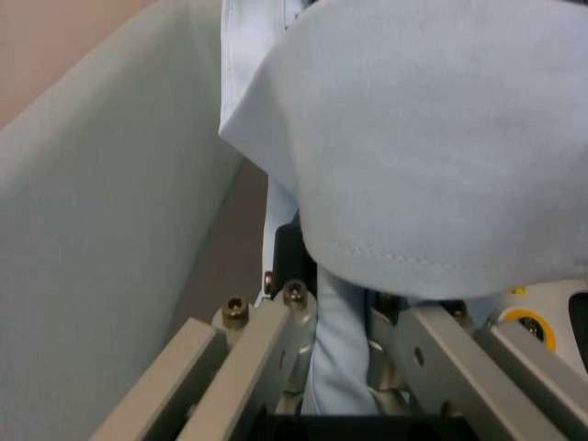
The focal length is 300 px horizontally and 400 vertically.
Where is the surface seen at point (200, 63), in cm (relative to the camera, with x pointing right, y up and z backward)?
(-24.0, 31.5, -78.1)

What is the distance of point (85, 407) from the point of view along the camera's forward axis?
0.503 m

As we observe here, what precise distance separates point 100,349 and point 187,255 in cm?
24.0

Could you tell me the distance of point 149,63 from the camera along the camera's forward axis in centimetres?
67.0

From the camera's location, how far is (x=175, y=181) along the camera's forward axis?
69.6 cm

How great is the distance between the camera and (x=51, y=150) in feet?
1.605

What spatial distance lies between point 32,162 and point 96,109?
135 mm

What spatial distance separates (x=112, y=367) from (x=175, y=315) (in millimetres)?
146

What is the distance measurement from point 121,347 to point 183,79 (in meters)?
0.489

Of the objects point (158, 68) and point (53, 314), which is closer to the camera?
point (53, 314)

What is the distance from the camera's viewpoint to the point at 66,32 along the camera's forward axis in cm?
57.8

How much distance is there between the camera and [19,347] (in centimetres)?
43.2

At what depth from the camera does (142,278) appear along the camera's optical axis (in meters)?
0.611

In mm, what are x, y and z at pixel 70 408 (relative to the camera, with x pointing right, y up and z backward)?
(-364, -229, -483)

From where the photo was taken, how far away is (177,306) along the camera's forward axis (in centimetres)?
67.4

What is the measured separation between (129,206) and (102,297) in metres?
0.140

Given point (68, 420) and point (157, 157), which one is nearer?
point (68, 420)

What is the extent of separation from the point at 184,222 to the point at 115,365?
26.8 centimetres

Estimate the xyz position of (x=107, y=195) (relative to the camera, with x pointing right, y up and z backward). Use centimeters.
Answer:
(-34.8, 3.9, -55.9)

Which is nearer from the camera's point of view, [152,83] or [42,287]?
[42,287]

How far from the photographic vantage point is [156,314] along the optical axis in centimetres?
63.5
